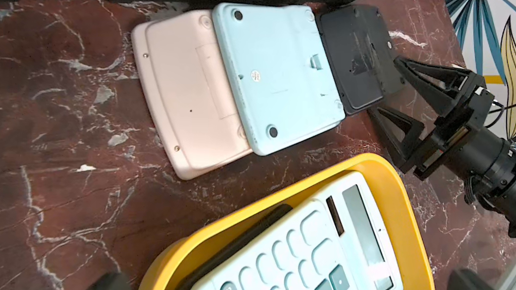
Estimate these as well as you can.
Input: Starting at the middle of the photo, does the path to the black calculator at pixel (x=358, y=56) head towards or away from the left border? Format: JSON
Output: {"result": "away from"}
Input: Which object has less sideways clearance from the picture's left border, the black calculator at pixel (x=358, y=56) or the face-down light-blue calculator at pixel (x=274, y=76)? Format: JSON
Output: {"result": "the face-down light-blue calculator"}
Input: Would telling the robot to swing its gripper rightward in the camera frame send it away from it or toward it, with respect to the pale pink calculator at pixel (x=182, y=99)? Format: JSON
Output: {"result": "away from it"}
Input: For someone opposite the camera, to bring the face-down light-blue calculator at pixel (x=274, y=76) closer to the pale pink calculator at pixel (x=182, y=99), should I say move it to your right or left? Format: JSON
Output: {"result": "right"}
